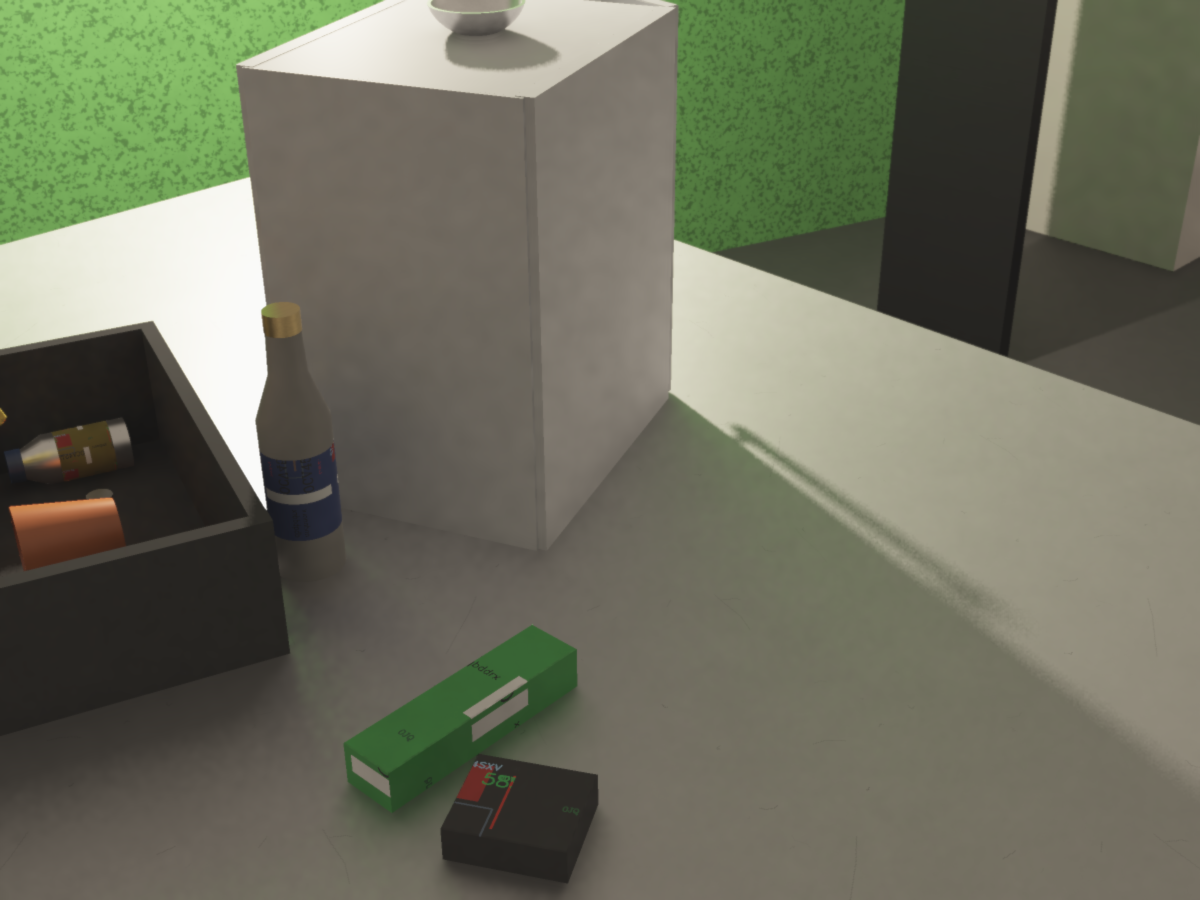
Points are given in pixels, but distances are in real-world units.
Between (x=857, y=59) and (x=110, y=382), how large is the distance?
120.30 inches

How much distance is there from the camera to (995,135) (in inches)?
126.97

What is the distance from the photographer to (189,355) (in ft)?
5.30

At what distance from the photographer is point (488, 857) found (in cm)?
94.5

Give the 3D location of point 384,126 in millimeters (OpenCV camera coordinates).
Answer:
(-164, -246, 1138)

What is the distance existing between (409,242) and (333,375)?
156 mm

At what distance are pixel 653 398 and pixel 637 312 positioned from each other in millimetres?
121

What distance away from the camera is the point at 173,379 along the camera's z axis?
1.29 meters

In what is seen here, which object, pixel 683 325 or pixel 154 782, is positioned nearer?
pixel 154 782

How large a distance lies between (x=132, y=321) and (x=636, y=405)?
0.63 m

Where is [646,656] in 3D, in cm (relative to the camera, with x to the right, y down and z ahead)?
(3.6, 15.8, 114.3)

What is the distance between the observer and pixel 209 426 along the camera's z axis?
47.96 inches

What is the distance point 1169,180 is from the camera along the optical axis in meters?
3.87

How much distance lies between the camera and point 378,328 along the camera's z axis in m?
1.23

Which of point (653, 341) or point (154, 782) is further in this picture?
point (653, 341)

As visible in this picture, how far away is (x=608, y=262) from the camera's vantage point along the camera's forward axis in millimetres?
1287

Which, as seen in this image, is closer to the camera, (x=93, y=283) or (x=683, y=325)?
(x=683, y=325)
